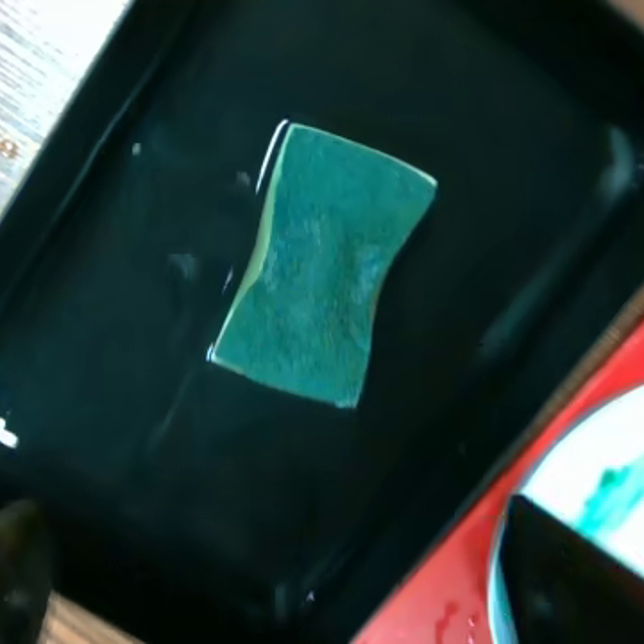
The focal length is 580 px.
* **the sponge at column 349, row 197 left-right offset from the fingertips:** 25 millimetres to the right.
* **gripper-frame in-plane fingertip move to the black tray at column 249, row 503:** 11 millimetres to the left / 105 millimetres down.
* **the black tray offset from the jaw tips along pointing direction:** 117 millimetres.
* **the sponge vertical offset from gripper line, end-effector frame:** 24 millimetres up.
